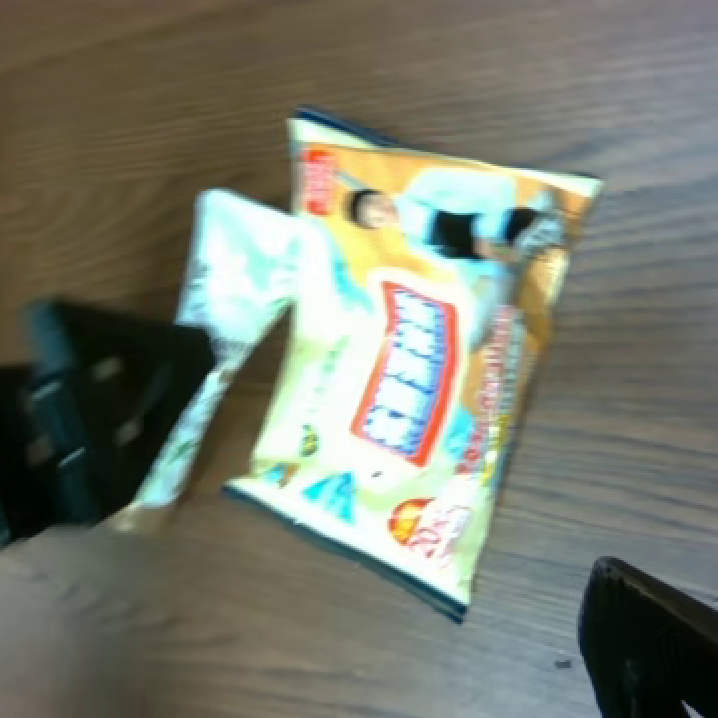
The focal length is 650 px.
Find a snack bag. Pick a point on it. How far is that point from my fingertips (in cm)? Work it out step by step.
Where the fingertips would meet: pixel (264, 594), depth: about 9.5 cm
Snack bag: pixel (437, 232), depth: about 26.1 cm
Ahead = object depth - fingertip depth = 26.1 - 9.5 = 16.6 cm
Right of the fingertips: about 7.0 cm
Down from the fingertips: about -8.5 cm
Straight-line distance = sqrt(ahead^2 + right^2 + down^2) = sqrt(16.6^2 + 7.0^2 + (-8.5)^2) = 19.9 cm
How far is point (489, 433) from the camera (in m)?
0.278
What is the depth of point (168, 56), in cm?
38.2
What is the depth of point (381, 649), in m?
0.352
